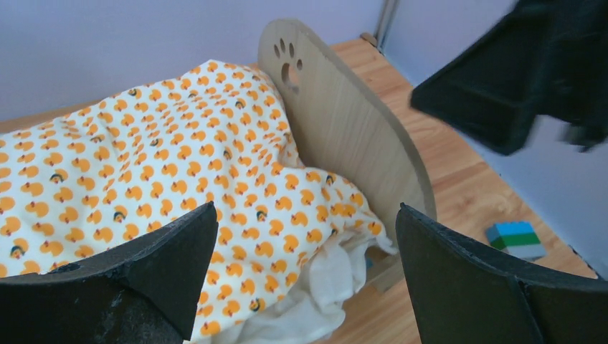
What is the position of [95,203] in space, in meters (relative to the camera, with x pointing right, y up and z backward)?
(-0.222, -0.029, -0.319)

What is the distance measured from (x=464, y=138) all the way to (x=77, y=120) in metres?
0.668

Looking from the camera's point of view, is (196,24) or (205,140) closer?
(205,140)

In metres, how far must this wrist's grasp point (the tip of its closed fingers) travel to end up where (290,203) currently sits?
0.155

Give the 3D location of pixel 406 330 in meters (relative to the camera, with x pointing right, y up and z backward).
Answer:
(0.135, -0.216, -0.427)

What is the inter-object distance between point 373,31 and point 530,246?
0.631 meters

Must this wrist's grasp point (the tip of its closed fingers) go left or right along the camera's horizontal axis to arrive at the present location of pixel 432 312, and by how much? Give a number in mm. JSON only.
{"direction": "right", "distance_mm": 44}

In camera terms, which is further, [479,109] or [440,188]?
[440,188]

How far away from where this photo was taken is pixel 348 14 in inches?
29.43

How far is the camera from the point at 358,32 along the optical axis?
805 millimetres

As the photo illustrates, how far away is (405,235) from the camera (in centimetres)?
13.5

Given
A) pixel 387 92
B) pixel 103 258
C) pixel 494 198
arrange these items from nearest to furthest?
pixel 103 258 < pixel 494 198 < pixel 387 92

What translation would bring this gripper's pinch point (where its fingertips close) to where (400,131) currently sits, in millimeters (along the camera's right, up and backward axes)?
(82, 56, -124)

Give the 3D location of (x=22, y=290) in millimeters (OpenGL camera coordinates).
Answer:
(-44, -18, -47)

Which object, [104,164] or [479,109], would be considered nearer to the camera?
[479,109]

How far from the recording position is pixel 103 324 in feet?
0.216

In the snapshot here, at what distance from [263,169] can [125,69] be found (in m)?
0.451

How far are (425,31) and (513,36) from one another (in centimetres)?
64.9

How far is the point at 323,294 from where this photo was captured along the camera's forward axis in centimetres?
29.5

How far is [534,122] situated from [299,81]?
0.287 metres

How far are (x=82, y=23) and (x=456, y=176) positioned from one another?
704 millimetres

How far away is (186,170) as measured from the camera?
325 millimetres

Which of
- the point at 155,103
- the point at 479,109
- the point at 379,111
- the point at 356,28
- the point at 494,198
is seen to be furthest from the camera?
the point at 356,28

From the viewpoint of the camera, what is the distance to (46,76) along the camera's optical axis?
21.11 inches

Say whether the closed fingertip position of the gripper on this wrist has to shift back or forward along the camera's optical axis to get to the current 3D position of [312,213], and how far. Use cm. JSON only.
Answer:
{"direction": "forward", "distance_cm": 15.1}

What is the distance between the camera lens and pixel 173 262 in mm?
100

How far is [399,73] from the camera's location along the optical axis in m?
0.749
